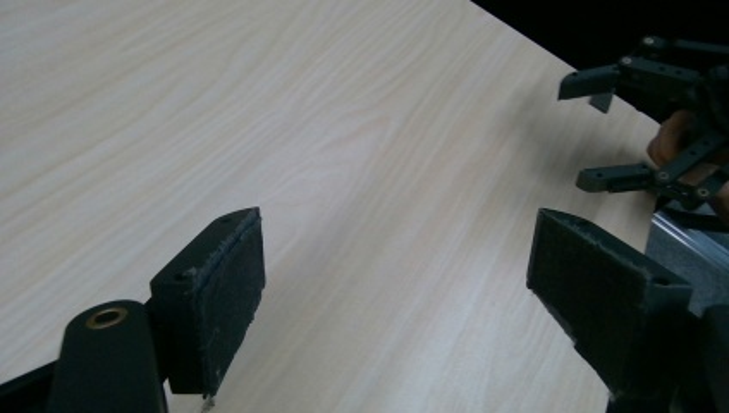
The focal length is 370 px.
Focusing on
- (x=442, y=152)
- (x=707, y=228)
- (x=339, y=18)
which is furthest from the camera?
(x=707, y=228)

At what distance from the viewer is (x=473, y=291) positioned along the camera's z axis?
25.6cm

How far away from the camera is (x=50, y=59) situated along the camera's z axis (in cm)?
26.3

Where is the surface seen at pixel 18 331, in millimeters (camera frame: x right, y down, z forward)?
(-176, 63, 188)

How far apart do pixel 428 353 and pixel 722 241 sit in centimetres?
149.3

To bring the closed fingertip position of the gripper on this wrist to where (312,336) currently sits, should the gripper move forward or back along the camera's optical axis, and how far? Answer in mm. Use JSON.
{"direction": "forward", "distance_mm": 105}

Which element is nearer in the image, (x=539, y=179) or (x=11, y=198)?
(x=11, y=198)

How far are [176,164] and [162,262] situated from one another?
69 mm

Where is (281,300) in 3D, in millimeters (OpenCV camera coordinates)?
(-50, 56, 224)

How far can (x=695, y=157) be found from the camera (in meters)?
0.241

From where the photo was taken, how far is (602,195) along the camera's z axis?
12.90 inches

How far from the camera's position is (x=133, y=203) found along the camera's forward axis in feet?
0.754

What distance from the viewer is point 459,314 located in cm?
24.6

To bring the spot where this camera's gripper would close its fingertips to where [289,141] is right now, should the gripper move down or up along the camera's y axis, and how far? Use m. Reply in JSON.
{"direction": "up", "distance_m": 0.056}

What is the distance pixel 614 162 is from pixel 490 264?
0.616 feet

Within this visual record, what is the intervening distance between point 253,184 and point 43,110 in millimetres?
144

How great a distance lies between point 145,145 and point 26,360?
136mm

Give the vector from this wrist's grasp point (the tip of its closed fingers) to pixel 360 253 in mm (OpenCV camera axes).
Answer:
(-13, 24, 136)

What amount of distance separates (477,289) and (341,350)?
10.3cm

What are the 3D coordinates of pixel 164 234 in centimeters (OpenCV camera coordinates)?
(-12.2, 1.7, 22.6)

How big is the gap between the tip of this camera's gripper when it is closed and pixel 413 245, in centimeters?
15.2

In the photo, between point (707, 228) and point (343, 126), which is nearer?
point (343, 126)

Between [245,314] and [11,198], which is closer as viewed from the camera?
[245,314]

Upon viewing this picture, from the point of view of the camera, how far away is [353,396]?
0.687ft

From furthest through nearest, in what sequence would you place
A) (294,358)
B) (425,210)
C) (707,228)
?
(707,228) > (425,210) > (294,358)

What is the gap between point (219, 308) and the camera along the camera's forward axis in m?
0.072

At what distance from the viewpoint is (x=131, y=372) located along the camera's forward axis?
0.169 ft
